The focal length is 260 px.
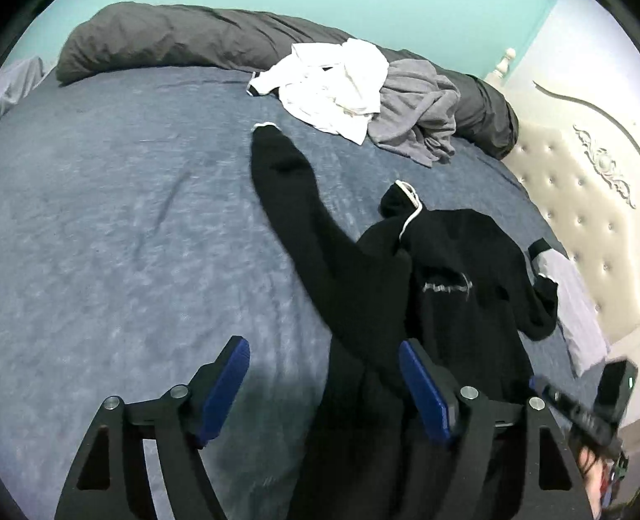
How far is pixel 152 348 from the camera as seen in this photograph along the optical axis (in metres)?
0.173

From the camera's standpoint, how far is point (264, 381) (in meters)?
0.196

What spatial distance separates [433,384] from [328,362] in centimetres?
16.4

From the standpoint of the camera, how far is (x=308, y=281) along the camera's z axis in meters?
0.259

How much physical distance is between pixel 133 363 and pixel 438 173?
2.231ft

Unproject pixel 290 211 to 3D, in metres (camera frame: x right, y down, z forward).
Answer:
(-0.035, -0.057, 0.297)

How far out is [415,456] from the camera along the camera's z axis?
0.548 feet

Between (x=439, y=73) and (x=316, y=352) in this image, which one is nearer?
(x=316, y=352)

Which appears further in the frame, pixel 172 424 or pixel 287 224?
pixel 287 224

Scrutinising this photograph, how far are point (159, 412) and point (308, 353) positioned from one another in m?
0.176

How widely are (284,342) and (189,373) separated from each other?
0.090m

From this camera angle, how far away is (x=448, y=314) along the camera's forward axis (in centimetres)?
24.9

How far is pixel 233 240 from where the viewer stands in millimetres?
262

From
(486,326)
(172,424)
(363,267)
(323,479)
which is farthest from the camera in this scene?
(486,326)

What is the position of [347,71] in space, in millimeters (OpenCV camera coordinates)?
(66, -475, 515)

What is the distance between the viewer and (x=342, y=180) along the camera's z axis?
398 mm

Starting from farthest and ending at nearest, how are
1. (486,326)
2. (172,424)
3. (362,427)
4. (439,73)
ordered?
(439,73) > (486,326) > (362,427) > (172,424)

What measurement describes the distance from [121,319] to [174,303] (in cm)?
5.6

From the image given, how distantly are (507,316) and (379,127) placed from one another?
471 millimetres

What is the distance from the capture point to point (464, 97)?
0.699 metres

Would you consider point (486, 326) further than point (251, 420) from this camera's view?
Yes

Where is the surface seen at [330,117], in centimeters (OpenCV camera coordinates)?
(2.1, -30.8, 49.5)

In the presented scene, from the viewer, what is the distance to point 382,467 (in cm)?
15.8
